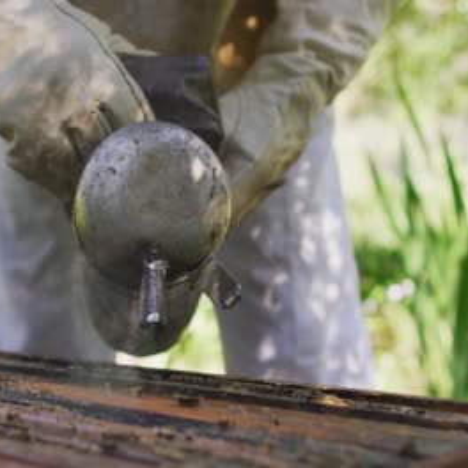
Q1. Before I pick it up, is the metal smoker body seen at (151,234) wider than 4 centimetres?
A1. Yes.

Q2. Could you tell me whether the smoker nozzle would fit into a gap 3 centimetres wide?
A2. Yes.

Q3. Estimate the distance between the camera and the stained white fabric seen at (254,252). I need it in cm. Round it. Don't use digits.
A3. One hundred thirty-nine centimetres.

